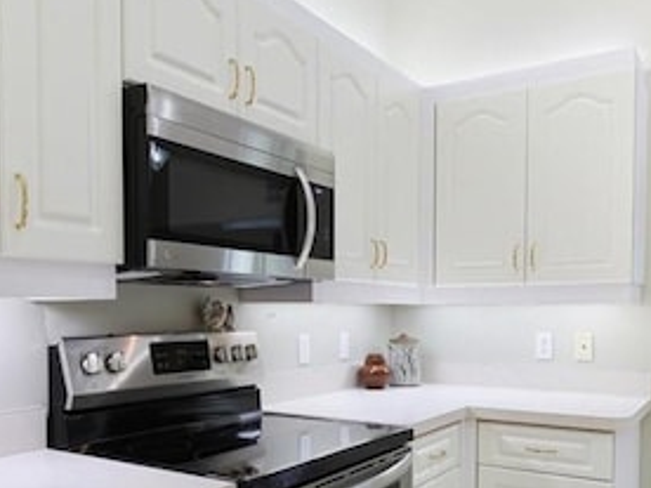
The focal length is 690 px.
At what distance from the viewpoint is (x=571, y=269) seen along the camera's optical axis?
2.68m

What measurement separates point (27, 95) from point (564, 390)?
2349 mm

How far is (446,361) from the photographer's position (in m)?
3.18

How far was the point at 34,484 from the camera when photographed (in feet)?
4.57

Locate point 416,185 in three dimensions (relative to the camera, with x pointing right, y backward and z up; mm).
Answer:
(380, -2936, 230)

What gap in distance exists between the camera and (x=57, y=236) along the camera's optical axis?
1.47m

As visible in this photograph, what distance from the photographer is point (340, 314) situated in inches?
116

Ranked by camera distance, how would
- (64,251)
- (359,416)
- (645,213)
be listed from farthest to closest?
(645,213)
(359,416)
(64,251)

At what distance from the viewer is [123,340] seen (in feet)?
6.16

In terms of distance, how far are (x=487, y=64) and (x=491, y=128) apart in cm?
50

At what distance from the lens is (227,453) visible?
1698 millimetres

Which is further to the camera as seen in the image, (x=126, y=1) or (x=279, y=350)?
(x=279, y=350)

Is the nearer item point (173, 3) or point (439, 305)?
point (173, 3)

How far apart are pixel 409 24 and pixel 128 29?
7.01 feet

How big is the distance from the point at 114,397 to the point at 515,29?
239 centimetres

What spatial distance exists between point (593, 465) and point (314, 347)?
3.69 feet

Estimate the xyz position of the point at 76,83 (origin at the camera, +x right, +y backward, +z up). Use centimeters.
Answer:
(-53, -154, 33)

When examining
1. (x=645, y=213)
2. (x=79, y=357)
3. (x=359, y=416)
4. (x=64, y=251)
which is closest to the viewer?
(x=64, y=251)

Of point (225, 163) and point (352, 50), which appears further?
point (352, 50)

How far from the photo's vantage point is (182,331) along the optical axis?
7.02ft

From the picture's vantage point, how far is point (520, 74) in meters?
2.88

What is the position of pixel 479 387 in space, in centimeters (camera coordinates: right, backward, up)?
(70, -307, -66)

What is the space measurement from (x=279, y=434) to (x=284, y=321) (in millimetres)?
688
